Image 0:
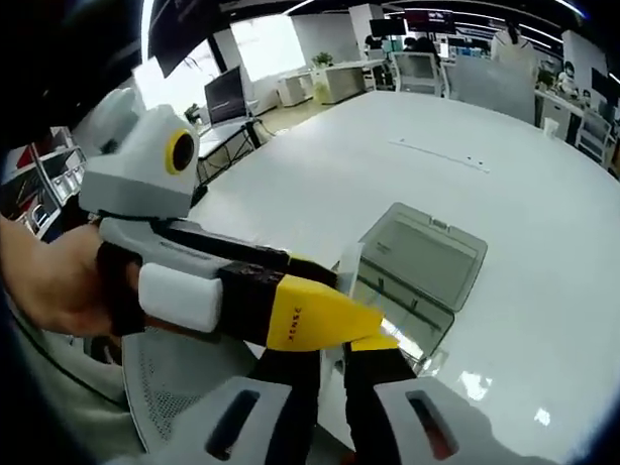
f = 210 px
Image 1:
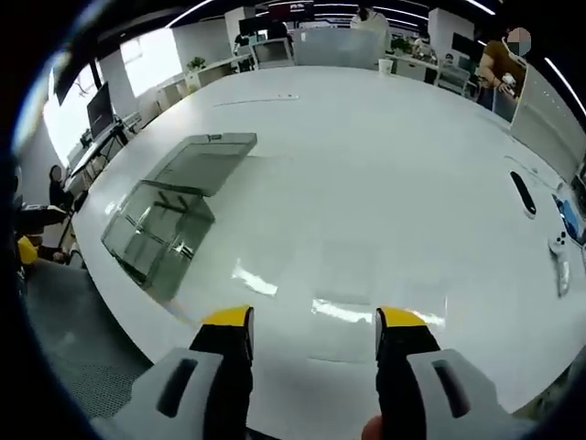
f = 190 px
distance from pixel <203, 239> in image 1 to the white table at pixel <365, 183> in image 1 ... 203 millimeters.
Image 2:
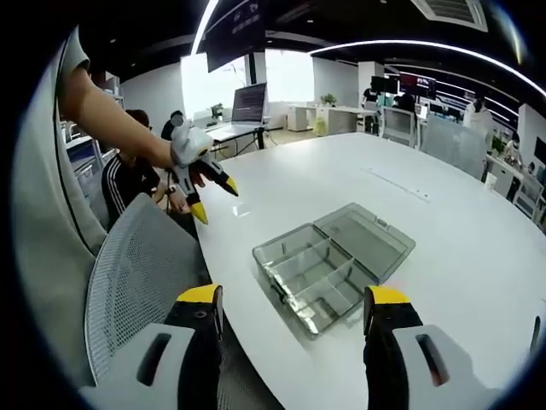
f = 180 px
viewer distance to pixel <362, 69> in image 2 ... 4085 millimeters.
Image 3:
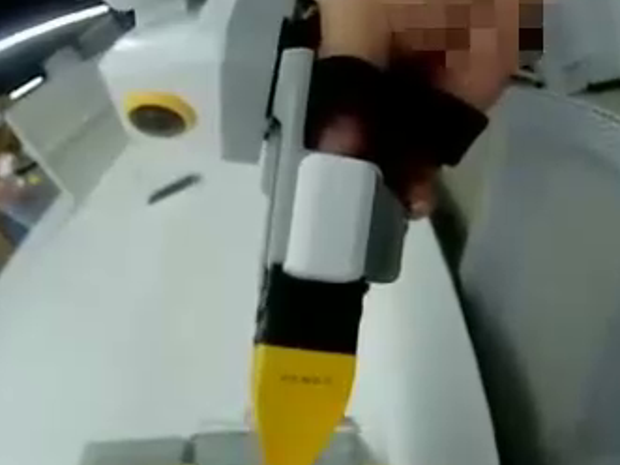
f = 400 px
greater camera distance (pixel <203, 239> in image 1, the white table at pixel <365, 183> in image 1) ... The white table at pixel <365, 183> in image 1.
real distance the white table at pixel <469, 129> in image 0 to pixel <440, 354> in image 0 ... 693 millimeters.
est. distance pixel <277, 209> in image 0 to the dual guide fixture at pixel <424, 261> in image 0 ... 317 millimeters.
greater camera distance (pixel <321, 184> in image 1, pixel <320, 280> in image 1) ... Pixel <321, 184> in image 1.
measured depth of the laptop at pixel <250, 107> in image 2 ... 896 millimeters.
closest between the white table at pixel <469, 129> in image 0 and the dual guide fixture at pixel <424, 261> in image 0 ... The dual guide fixture.
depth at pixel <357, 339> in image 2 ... 179 millimeters.
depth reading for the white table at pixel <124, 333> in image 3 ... 438 millimeters.
